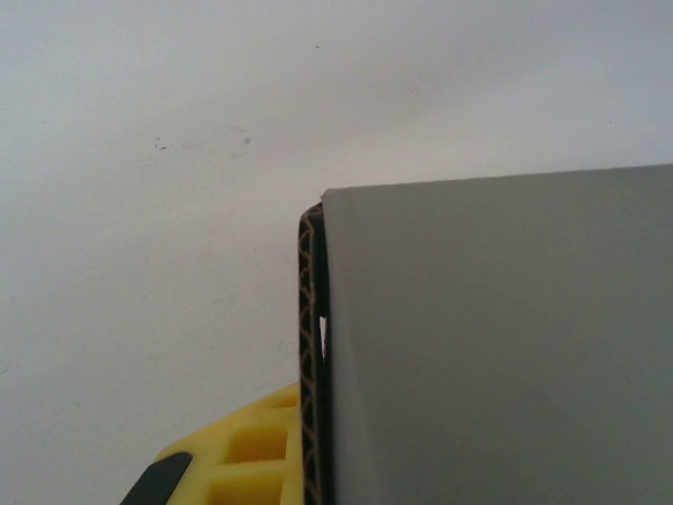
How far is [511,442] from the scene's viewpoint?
55 millimetres

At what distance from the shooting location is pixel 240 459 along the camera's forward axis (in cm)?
6.7

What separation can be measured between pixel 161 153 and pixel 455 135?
0.484ft

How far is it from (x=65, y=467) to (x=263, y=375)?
60 mm

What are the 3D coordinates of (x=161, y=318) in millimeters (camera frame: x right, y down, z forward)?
(-59, 23, 141)

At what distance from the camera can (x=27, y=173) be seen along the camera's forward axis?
0.539 ft

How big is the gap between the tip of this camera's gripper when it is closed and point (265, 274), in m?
0.074

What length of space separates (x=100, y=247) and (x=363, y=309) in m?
0.122

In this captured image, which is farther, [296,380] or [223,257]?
[223,257]

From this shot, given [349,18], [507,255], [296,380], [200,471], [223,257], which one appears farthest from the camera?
[349,18]

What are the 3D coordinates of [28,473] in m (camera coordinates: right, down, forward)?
(-0.083, 0.061, 0.112)

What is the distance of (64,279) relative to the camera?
0.469ft

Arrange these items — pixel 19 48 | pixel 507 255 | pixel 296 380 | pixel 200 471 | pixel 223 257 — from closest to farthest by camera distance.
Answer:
1. pixel 200 471
2. pixel 507 255
3. pixel 296 380
4. pixel 223 257
5. pixel 19 48

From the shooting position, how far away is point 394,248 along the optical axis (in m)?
0.080

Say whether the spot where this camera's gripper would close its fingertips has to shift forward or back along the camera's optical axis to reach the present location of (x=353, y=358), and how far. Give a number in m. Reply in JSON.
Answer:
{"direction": "back", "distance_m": 0.029}

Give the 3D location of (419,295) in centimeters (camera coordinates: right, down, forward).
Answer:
(1.5, 0.7, 7.3)

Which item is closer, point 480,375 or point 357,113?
point 480,375

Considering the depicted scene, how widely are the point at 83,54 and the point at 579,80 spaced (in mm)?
299

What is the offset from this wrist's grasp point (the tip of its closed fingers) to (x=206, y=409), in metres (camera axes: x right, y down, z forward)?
(-0.041, 0.014, 0.035)

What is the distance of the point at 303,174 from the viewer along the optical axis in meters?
0.187

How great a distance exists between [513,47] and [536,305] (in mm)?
274

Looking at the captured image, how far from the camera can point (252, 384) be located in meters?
0.134

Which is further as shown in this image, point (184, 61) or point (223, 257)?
point (184, 61)

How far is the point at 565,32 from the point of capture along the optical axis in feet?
1.005

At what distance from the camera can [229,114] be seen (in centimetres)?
20.1

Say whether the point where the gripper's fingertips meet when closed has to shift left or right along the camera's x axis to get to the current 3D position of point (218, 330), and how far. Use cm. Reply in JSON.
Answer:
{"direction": "left", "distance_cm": 4.1}

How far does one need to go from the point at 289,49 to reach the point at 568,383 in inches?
9.10
